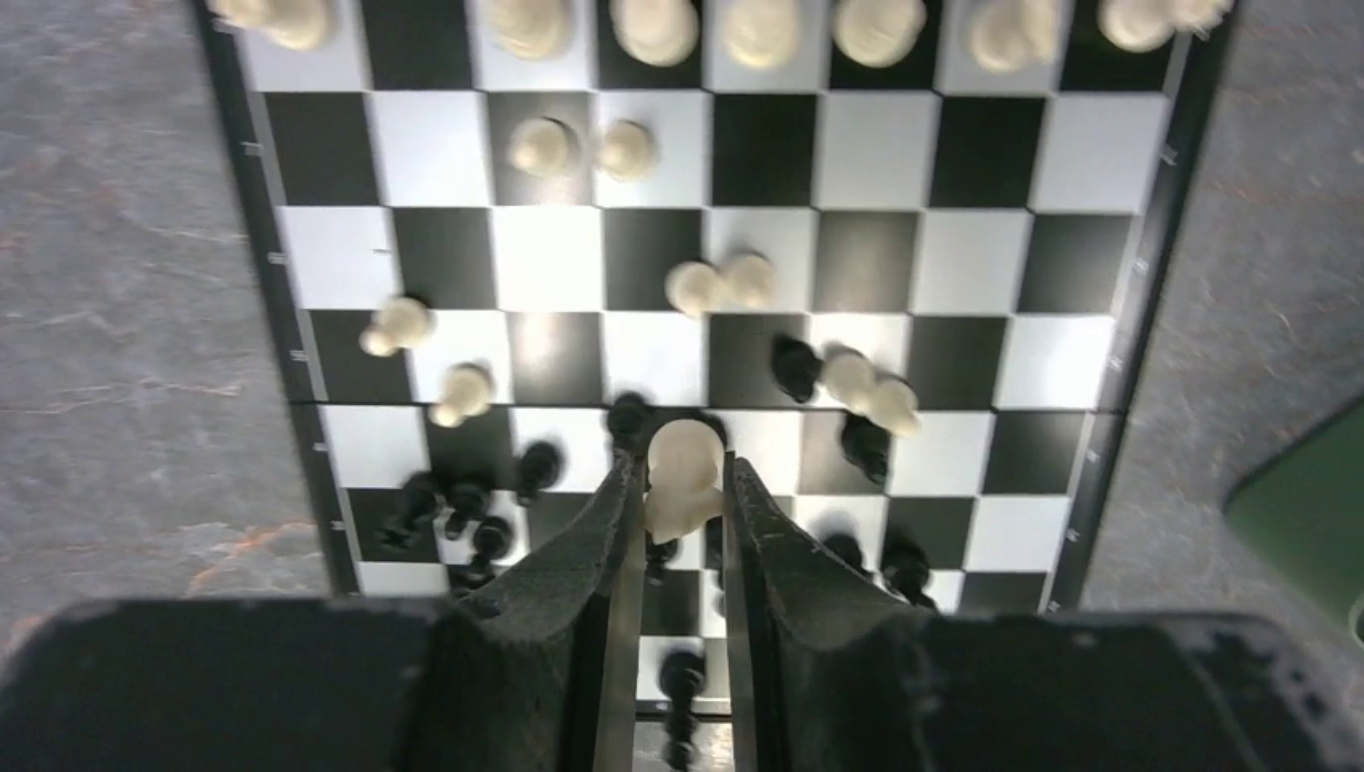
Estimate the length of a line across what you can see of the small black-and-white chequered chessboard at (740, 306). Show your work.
True span ≈ 27.5 cm
Edges: (267, 306), (1149, 306)
Span in the image = 1149 - 267 = 882 px
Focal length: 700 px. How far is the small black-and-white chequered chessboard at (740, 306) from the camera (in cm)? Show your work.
Distance = focal length × true span / span in the image = 700 × 27.5 / 882 = 21.8 cm
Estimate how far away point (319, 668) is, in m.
0.032
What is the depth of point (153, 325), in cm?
23.7
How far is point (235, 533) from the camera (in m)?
0.270
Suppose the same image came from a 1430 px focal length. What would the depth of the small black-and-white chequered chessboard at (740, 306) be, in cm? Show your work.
Distance = focal length × true span / span in the image = 1430 × 27.5 / 882 = 44.6 cm
